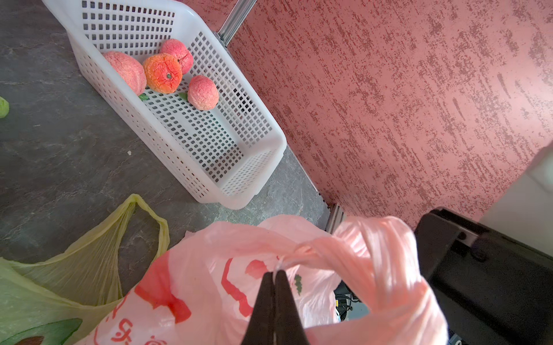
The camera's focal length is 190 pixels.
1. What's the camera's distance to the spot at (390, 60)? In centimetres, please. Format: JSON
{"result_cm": 54.2}
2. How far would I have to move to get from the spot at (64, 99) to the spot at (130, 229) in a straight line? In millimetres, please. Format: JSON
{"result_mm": 198}
